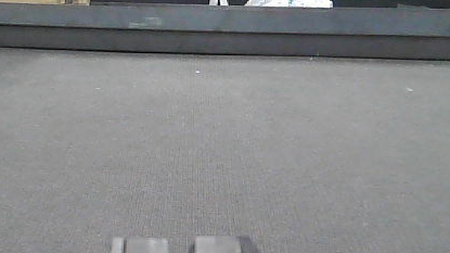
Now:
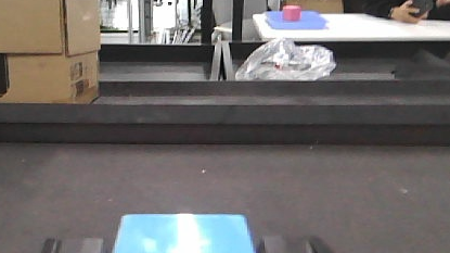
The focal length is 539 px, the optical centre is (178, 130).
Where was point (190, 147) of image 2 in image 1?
[184, 55]
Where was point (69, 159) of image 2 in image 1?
[56, 60]
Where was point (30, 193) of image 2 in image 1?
[12, 82]
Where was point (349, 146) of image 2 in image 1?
[351, 58]
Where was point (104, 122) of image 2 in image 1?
[94, 26]
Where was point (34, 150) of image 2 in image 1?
[18, 53]
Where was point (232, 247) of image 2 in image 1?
out of view
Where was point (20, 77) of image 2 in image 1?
out of view
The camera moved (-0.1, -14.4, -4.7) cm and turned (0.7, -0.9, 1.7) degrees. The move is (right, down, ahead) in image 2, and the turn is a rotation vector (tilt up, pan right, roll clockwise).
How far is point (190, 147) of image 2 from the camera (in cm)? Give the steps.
Match in image 1: (184, 55)
Lens distortion: small
Corrected for the turn = (184, 55) rotated by (-0.7, 0.9, -1.7) degrees = (190, 61)
Shift in y = 61 - 147 = -86 px
Pixels from centre = 61 - 130 = -69 px
Depth = (focal length × move down - pixels from centre × move ahead) / shift = (539 × (-14.4) - (-69) × (-4.7)) / (-86) = (-7761.6 - 324.3) / (-86) = -8085.9 / (-86) = 94.0 cm
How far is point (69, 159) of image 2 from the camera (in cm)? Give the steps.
Match in image 1: (56, 60)
Lens distortion: small
Corrected for the turn = (56, 60) rotated by (-0.7, 0.9, -1.7) degrees = (63, 70)
Shift in y = 70 - 159 = -89 px
Pixels from centre = 70 - 130 = -60 px
Depth = (focal length × move down - pixels from centre × move ahead) / shift = (539 × (-14.4) - (-60) × (-4.7)) / (-89) = (-7761.6 - 282) / (-89) = -8043.6 / (-89) = 90.4 cm
